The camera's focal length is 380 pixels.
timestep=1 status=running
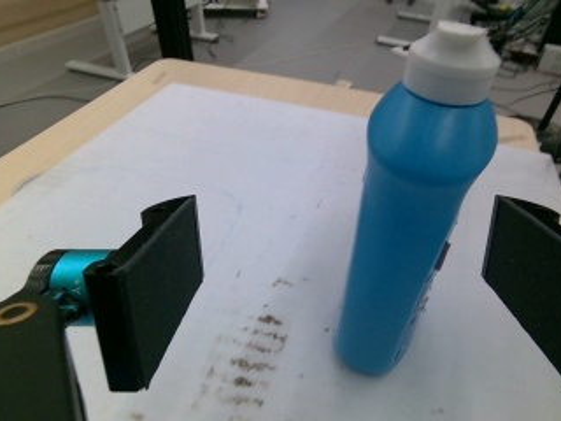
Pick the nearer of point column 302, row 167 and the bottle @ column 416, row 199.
bottle @ column 416, row 199

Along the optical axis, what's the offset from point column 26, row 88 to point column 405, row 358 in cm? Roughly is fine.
-149

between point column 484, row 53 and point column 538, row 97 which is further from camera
point column 538, row 97

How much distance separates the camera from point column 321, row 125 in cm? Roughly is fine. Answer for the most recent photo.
47

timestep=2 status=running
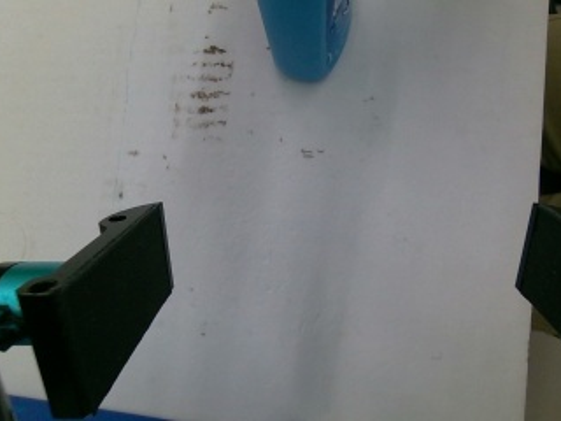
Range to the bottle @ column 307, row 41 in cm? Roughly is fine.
21

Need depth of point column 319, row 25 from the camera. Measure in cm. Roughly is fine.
20

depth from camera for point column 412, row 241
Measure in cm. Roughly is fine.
25

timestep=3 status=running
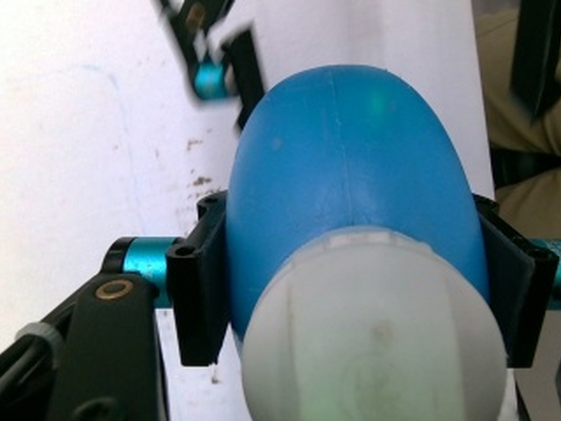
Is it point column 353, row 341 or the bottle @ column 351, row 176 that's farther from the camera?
bottle @ column 351, row 176

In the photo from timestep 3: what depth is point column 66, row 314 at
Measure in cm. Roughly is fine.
7

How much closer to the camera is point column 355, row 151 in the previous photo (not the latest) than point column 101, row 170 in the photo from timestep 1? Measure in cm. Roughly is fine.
12

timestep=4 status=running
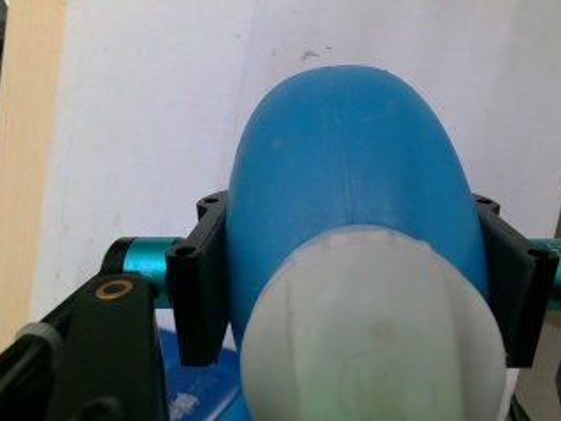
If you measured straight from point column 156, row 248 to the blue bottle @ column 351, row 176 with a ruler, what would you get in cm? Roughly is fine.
5

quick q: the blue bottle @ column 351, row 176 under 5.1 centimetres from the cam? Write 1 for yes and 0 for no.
0

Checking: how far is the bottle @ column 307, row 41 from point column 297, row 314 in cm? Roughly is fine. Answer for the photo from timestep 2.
17

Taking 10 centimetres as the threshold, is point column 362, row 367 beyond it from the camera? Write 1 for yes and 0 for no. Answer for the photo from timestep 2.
1

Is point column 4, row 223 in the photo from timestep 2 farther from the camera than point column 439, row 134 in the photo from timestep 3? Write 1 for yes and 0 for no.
1

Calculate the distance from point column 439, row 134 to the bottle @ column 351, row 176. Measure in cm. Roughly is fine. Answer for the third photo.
3

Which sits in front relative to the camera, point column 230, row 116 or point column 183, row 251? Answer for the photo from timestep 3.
point column 183, row 251

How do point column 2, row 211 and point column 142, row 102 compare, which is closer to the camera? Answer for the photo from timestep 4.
point column 142, row 102

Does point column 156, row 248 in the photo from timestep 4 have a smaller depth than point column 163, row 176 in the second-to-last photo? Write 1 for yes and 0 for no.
1

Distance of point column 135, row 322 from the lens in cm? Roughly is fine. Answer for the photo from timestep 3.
7

